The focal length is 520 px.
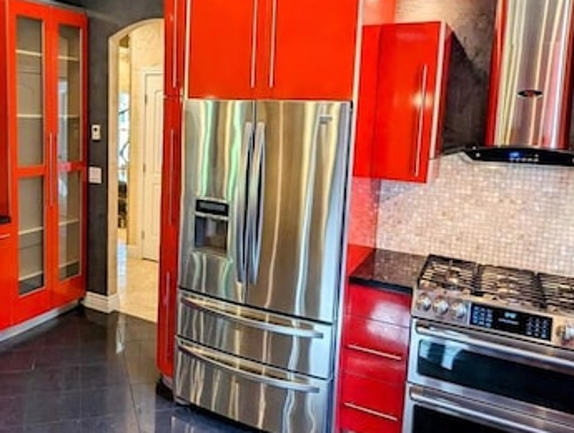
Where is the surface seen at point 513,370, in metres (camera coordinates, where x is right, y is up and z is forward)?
(0.94, -0.64, 2.49)

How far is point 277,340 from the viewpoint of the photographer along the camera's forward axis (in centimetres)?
279

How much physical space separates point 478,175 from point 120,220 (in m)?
4.51

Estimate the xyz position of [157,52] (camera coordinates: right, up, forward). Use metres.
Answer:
(-1.38, 1.74, 5.22)

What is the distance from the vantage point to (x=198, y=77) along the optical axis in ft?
9.01

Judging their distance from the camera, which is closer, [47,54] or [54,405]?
[54,405]

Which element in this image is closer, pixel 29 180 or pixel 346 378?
pixel 346 378

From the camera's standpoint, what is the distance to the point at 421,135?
9.03ft

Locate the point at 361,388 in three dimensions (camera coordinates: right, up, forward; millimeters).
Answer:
(357, -867, 2848)

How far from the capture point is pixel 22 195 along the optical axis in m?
3.66

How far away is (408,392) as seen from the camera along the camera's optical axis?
2657 millimetres

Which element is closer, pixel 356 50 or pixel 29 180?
pixel 356 50

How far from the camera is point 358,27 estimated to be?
2.43 m

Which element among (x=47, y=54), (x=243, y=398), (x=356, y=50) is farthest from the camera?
(x=47, y=54)

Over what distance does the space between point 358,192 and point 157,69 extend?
337 cm

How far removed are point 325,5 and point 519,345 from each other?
1.72 metres

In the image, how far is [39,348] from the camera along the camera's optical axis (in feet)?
11.6

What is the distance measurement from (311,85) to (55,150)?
7.42 ft

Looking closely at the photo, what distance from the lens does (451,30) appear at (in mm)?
2888

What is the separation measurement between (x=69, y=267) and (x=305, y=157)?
2581 millimetres

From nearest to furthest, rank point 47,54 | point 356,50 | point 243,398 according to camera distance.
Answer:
point 356,50 → point 243,398 → point 47,54

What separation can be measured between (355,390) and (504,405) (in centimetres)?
68

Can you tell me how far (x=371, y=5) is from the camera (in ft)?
8.37
